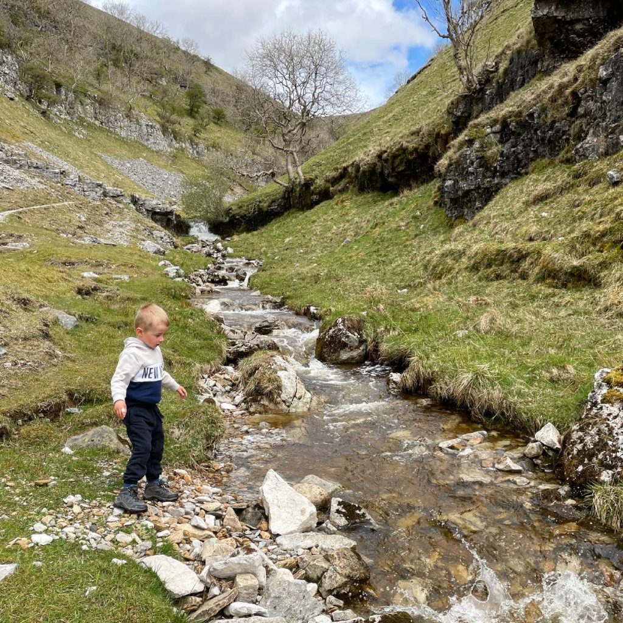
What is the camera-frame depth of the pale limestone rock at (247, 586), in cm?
472.7
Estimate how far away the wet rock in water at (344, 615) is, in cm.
478.5
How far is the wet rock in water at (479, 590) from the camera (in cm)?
524.6
